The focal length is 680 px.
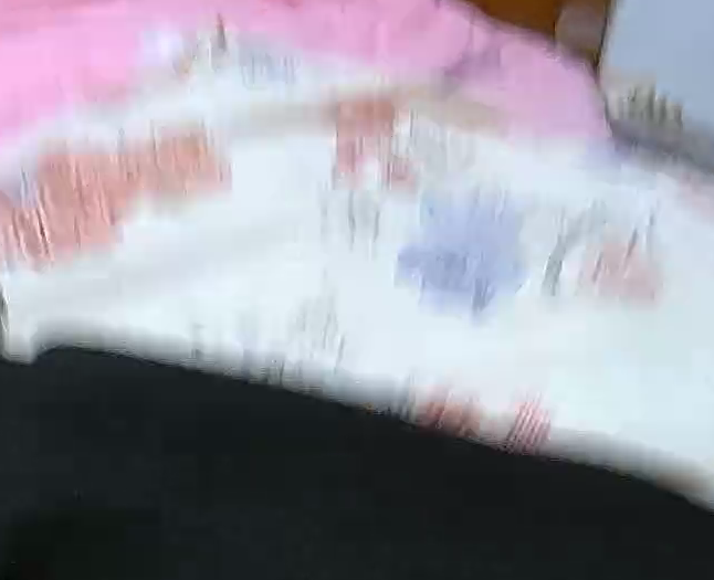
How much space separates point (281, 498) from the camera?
13.1 centimetres

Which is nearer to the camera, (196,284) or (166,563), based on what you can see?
(166,563)

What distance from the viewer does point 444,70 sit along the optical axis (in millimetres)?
956

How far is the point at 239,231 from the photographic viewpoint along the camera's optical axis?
0.28 m

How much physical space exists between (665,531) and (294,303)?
0.15m

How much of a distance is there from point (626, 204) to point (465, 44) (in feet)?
2.58

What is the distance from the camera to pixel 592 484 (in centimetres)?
16.1

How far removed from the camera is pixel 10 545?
10.4cm

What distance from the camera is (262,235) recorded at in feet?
0.94

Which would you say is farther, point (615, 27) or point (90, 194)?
point (615, 27)

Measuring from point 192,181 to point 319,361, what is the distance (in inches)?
5.14

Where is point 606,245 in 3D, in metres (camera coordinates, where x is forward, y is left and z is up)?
(0.349, -0.132, 0.029)

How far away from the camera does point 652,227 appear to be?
37.7 cm

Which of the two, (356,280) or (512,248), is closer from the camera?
(356,280)

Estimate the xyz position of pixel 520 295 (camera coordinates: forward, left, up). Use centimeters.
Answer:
(29.4, -7.1, 0.0)

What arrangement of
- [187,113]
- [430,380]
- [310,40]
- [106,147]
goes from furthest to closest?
[310,40] > [187,113] > [106,147] > [430,380]

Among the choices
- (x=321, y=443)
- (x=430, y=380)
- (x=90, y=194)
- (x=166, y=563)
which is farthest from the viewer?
(x=90, y=194)

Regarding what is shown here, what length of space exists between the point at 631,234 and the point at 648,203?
0.189 ft

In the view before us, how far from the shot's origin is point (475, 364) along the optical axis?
0.24 metres

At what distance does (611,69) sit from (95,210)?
5.511 ft

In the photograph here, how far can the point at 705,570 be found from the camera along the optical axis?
0.485 ft

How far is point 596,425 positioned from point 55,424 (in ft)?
0.57

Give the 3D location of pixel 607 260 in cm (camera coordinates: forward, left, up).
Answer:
(33.6, -12.8, 2.0)
